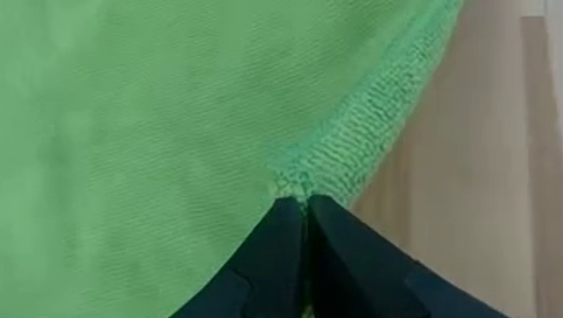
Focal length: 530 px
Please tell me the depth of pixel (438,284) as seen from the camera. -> 7.0 centimetres
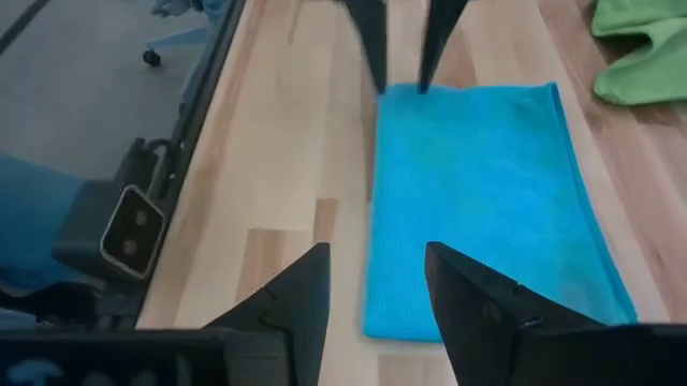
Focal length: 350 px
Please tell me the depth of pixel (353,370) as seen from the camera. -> 18.9 centimetres
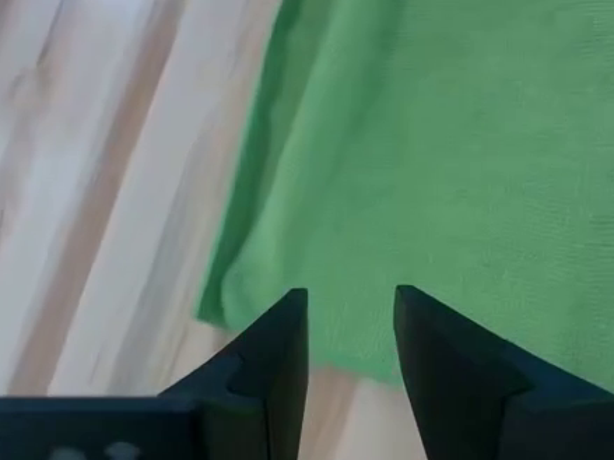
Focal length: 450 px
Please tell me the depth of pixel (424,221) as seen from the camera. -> 20.1 centimetres
